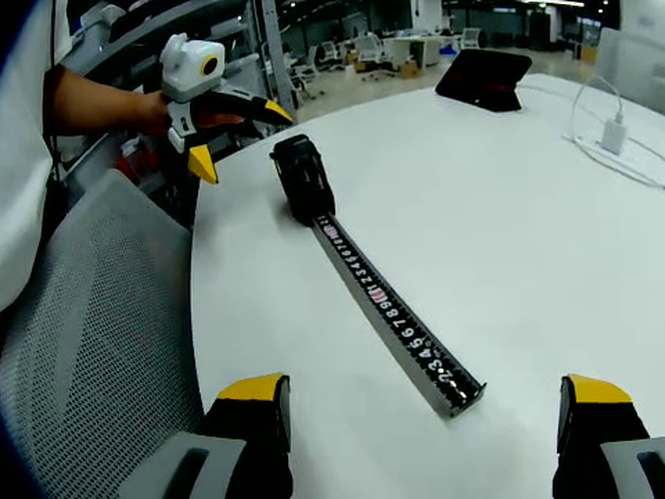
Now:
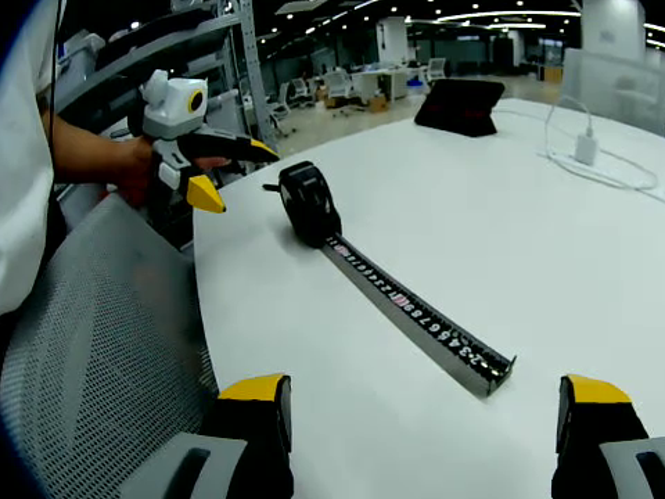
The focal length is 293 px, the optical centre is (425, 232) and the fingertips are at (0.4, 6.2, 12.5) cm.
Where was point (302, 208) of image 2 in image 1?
[295, 184]
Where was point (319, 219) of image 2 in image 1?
[313, 195]
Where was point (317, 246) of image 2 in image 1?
[308, 224]
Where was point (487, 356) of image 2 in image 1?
[458, 375]
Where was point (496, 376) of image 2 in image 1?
[464, 398]
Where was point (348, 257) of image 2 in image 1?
[335, 239]
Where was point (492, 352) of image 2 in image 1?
[463, 371]
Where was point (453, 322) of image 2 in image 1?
[428, 329]
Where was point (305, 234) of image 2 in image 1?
[296, 212]
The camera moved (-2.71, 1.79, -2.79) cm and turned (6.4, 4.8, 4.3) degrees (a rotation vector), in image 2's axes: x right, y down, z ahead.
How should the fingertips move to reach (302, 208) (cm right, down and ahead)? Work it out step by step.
Same point in image 1: (295, 184)
Lens distortion: too large to triangulate
Depth by eye ~ 30.2 cm
Right of the camera ~ -13.5 cm
Down from the camera ~ -2.6 cm
From the fingertips = (right, down, depth) - fingertips = (-13.5, -2.6, 30.2) - (0.4, 6.2, 12.5) = (-13.9, -8.8, 17.7) cm
Between the fingers? no
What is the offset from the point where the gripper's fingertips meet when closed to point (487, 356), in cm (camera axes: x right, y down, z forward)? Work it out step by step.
Same point in image 1: (458, 375)
Lens distortion: large, but it has little effect on this depth
Without the rotation = (458, 375) rotated by (-6.4, -4.8, -4.3) degrees = (447, 415)
Shift in y = 415 - 356 = 59 px
Pixels from centre = 415 - 232 = 183 px
Depth = (focal length * move down - pixels from centre * move ahead) / shift = (293 * 1.79 - 183 * (-2.79)) / 59 = (524.47 - (-510.57)) / 59 = 1035.04 / 59 = 17.5 cm
Right of the camera ~ 4.1 cm
Down from the camera ~ 8.1 cm
From the fingertips = (right, down, depth) - fingertips = (4.1, 8.1, 17.5) - (0.4, 6.2, 12.5) = (3.7, 1.9, 5.0) cm
Between the fingers? no
